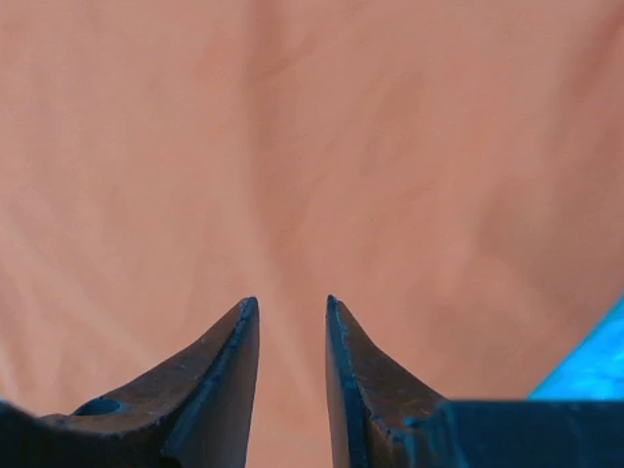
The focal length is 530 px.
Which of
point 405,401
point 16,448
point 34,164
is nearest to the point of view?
point 16,448

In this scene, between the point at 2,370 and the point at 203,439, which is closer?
the point at 203,439

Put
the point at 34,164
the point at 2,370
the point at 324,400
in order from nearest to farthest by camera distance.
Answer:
the point at 324,400 < the point at 34,164 < the point at 2,370

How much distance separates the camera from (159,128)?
27.0 centimetres

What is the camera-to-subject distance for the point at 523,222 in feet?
0.707

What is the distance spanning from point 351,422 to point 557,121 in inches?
6.93

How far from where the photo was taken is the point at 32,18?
0.283 metres

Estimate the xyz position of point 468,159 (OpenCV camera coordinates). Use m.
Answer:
(0.064, -0.031, 0.218)

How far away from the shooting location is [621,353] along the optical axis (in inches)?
8.38

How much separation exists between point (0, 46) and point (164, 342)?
0.626ft

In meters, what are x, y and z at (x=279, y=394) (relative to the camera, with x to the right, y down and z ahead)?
(-0.018, 0.086, 0.281)

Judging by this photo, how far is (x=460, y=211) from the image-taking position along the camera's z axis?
0.735ft

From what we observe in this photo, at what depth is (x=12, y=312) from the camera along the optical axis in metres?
0.347

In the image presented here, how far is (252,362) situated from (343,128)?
0.422 ft

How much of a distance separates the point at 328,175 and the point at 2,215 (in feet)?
0.722

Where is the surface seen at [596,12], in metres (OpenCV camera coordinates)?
(0.102, -0.079, 0.190)

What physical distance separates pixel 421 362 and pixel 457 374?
17 millimetres

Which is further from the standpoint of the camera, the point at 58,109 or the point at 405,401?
the point at 58,109

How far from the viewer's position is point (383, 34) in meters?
0.219

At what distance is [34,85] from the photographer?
293mm

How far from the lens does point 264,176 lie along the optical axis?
25.4 cm

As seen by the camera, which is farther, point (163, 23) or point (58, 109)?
point (58, 109)

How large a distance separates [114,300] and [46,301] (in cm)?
5.7
